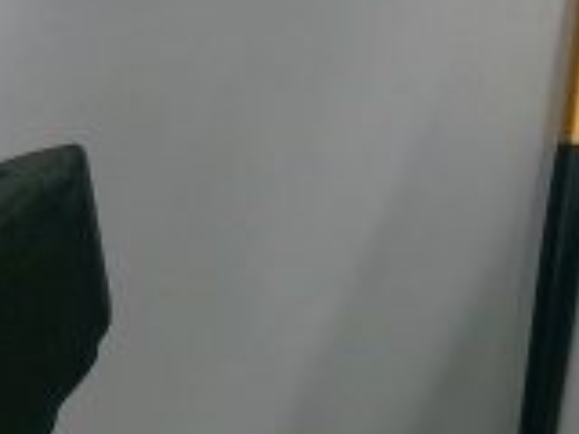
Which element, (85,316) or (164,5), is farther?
(164,5)

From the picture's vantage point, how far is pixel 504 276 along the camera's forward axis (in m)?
0.150

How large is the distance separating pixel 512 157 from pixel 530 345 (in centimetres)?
3.7

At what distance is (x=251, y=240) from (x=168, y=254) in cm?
1.7

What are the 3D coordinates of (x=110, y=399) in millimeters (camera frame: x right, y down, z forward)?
(-35, 36, 163)

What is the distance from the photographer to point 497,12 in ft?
0.498

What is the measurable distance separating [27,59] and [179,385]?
0.238 feet

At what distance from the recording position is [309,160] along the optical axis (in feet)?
0.517

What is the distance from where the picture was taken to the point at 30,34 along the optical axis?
0.551 ft

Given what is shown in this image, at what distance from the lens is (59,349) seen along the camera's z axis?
0.286ft

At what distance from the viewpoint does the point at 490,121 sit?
15.2 centimetres

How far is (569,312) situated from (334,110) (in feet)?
0.199

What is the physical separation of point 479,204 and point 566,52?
0.035 meters

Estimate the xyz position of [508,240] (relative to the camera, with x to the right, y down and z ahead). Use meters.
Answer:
(0.043, 0.005, 0.150)

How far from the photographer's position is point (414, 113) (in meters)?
0.154

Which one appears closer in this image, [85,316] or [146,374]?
[85,316]

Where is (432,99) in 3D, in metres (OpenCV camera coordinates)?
(0.029, -0.023, 0.154)

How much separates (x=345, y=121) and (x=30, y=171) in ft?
0.256

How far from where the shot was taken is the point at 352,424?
0.155 metres

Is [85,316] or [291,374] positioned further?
[291,374]

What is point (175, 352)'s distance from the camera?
161 mm
